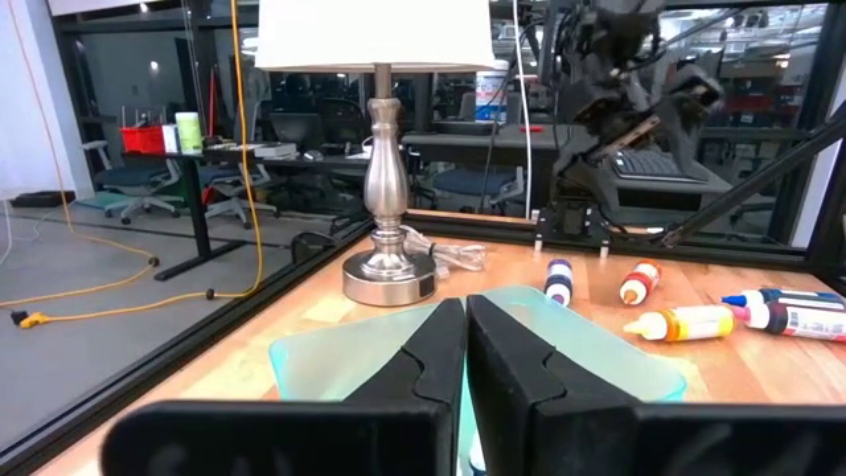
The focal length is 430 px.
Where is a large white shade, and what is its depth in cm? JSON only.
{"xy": [321, 35], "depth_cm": 47.2}
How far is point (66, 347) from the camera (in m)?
1.640
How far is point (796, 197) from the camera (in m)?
2.344
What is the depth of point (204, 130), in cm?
253.0
